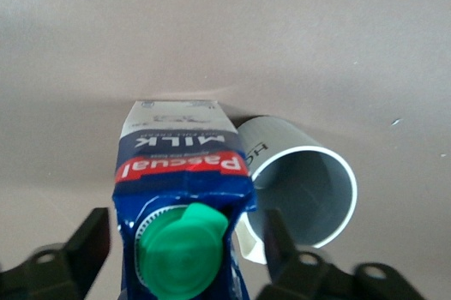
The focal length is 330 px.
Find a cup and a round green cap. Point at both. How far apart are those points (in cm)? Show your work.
Cup: pixel (302, 178), depth ≈ 29.5 cm
Round green cap: pixel (180, 247), depth ≈ 12.3 cm
Gap across the image ≈ 9.5 cm
Depth gap = 29.5 - 12.3 = 17.2 cm
Distance = sqrt(gap across the image^2 + depth gap^2) = sqrt(9.5^2 + 17.2^2) = 19.6 cm
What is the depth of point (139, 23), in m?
0.281
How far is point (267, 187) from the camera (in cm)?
31.7
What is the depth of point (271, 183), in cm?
31.7
